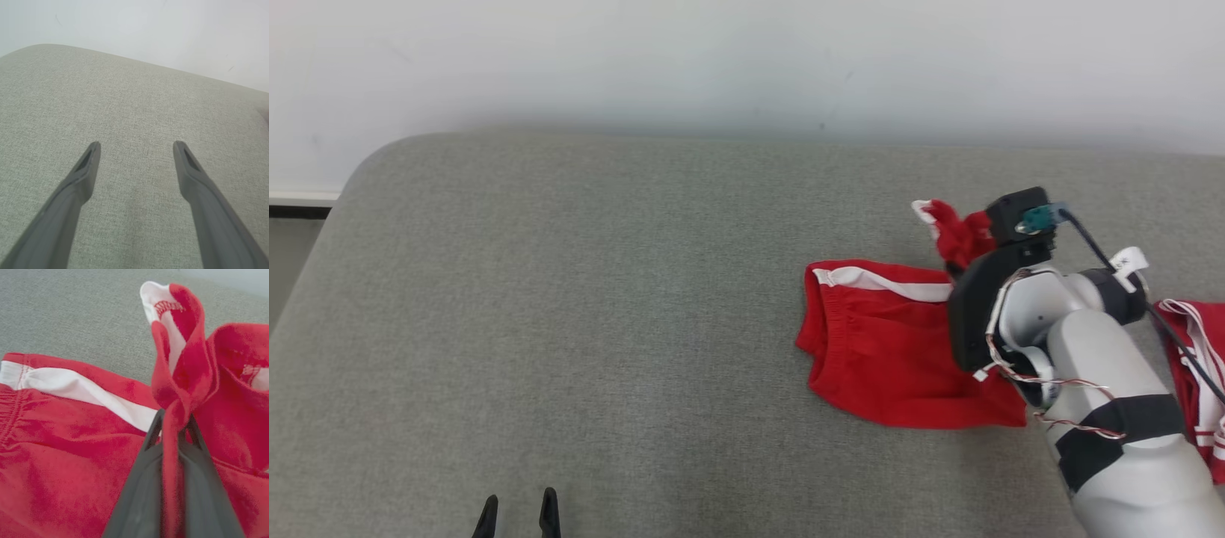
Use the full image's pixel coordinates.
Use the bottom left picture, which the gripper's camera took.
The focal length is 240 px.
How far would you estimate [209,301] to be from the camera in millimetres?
275

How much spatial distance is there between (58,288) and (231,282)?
12.29 inches

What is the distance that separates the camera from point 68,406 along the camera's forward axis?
0.652ft

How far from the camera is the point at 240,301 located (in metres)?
0.276

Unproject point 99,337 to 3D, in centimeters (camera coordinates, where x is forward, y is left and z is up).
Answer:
(25.5, 3.4, 6.8)

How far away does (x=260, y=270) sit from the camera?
0.384 metres

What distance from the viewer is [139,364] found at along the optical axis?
0.235 metres

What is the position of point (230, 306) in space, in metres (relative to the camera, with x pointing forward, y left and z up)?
(0.269, -0.113, 0.117)

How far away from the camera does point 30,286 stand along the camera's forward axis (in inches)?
11.78

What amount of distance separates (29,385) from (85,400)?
0.044m

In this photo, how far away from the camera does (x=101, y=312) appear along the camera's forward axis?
0.897ft

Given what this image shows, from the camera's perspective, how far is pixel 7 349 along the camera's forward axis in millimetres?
255
